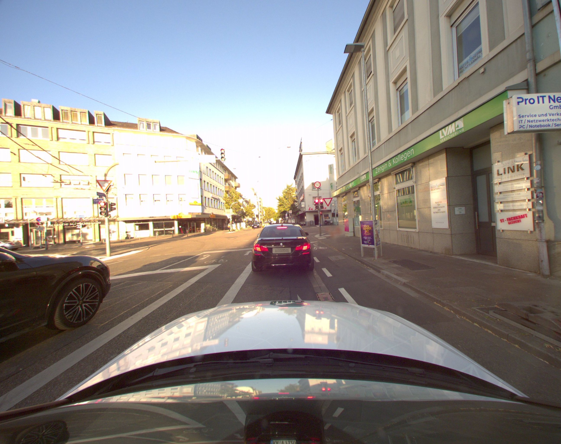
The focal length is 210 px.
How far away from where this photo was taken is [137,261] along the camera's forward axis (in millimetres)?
9705

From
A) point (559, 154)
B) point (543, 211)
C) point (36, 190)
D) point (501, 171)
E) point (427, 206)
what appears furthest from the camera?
point (36, 190)

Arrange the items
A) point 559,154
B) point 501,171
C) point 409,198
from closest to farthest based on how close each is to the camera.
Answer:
point 559,154 → point 501,171 → point 409,198

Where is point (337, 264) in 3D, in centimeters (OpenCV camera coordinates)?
(175, 141, 692)

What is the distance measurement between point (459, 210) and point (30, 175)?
44561 millimetres

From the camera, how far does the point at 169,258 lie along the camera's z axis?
9908 millimetres

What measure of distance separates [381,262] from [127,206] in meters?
36.9

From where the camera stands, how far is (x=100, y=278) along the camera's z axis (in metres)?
3.71

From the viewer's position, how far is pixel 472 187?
20.9 ft

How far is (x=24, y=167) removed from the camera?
27.2 meters

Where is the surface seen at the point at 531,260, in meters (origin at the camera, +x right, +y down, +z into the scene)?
(5.02, 0.80, 4.27)

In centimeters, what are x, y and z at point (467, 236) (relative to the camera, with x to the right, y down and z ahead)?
(557, 46, 639)

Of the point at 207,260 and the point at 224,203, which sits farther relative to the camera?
the point at 224,203

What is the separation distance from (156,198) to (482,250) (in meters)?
38.0

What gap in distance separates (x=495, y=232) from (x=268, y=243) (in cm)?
555

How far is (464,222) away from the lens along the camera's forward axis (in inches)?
252

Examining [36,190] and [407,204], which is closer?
[407,204]

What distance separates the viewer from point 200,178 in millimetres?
38077

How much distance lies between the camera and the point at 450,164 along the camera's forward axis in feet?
21.0

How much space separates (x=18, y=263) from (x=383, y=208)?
37.9 ft

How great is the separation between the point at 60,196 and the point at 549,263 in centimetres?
4345

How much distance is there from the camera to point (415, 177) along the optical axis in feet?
25.8
